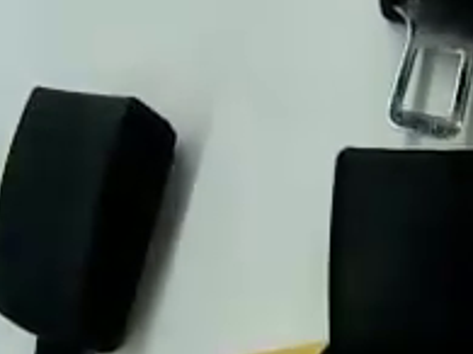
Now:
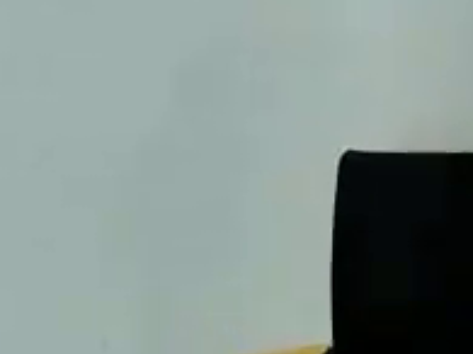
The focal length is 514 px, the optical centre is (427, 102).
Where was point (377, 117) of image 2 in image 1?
[103, 69]
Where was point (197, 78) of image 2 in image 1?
[11, 37]
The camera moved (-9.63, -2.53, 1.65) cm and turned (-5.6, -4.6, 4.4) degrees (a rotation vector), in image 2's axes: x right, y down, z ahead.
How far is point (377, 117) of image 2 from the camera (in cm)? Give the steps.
Match in image 1: (103, 69)
Lens distortion: too large to triangulate
Estimated depth ≈ 16.1 cm
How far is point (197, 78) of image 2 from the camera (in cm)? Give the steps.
Match in image 1: (11, 37)
Lens distortion: too large to triangulate
Estimated depth ≈ 17.4 cm
